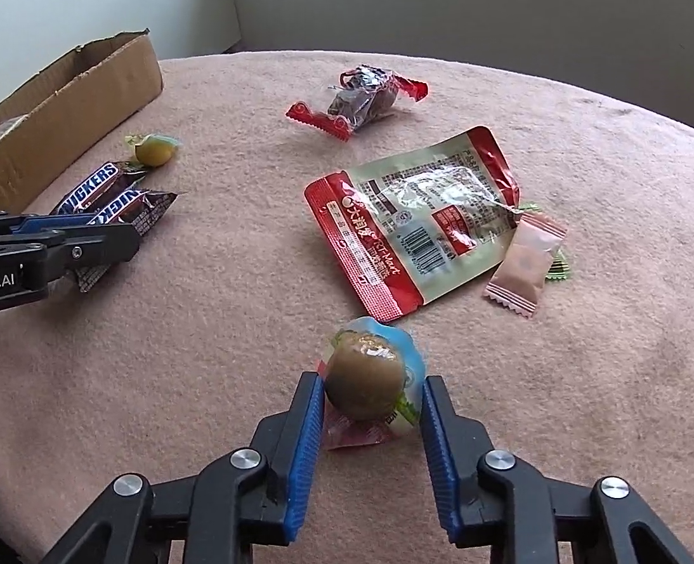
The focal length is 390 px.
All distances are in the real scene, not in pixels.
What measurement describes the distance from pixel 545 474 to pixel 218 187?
8.24 inches

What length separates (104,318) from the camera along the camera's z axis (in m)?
0.16

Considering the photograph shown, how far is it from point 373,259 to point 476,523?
0.11m

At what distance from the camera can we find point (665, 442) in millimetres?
102

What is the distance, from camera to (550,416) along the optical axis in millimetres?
118

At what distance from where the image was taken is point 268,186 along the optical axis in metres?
0.21

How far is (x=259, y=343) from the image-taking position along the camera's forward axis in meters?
0.15

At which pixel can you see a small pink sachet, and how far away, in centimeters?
(526,260), 15.1 centimeters

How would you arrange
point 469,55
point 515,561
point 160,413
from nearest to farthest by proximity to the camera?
point 515,561 < point 160,413 < point 469,55

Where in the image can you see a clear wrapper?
(365, 380)

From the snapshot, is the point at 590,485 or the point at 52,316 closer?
the point at 590,485

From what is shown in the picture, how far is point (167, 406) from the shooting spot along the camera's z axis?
0.435ft

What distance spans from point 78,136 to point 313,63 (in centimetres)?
20.9

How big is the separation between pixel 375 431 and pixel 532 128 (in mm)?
218

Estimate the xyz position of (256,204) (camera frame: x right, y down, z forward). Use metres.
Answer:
(-0.047, -0.040, 0.198)

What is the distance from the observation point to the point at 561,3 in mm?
488

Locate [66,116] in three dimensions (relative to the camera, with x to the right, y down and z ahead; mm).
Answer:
(-220, -128, 226)

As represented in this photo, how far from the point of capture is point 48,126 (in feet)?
0.70

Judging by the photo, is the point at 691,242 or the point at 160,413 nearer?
the point at 160,413

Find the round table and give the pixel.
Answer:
(649, 393)
